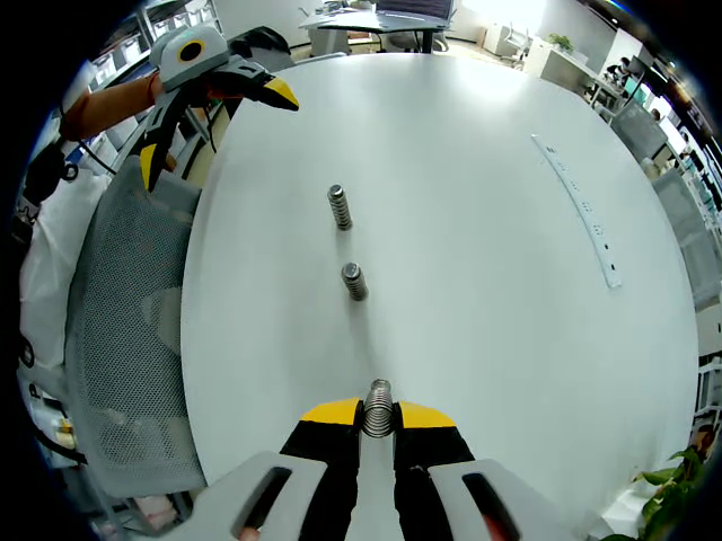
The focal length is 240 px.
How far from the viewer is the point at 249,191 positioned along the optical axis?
0.880 ft

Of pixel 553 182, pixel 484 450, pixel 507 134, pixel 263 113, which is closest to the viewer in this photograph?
pixel 484 450

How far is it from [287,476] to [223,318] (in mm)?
217

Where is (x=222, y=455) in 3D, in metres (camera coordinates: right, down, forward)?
(-0.165, 0.185, 0.174)

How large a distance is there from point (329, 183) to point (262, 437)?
290mm

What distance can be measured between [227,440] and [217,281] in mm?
179

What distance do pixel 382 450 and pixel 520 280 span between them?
0.714ft

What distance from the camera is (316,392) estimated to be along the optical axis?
19.7 centimetres

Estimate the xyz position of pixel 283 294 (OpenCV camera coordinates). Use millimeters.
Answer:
(-88, 7, 225)

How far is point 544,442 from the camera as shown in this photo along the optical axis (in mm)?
166

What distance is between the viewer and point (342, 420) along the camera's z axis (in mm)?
84

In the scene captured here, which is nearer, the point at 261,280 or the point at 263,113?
the point at 261,280

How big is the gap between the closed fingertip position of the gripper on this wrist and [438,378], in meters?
0.09

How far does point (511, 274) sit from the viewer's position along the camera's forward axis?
0.22 metres

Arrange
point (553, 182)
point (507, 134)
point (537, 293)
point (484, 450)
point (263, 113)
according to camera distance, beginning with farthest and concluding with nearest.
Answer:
point (263, 113), point (507, 134), point (553, 182), point (537, 293), point (484, 450)

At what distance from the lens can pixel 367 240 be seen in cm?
23.8

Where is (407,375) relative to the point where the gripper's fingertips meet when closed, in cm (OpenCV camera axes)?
(2.7, 1.6, 7.3)

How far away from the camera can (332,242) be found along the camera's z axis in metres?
0.24

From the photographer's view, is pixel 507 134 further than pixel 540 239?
Yes

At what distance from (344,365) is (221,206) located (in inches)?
10.30

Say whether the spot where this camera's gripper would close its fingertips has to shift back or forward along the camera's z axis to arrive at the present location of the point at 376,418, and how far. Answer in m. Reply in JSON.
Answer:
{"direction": "back", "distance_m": 0.027}

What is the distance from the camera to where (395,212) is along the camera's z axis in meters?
0.25

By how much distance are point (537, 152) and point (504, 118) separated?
9.5 centimetres

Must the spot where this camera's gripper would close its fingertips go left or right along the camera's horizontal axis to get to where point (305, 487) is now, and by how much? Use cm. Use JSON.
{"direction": "left", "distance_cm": 2.2}

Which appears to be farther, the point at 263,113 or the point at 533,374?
the point at 263,113

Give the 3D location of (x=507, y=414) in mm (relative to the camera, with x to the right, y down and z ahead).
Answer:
(130, 123, 182)

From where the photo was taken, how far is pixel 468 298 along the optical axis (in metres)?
0.22
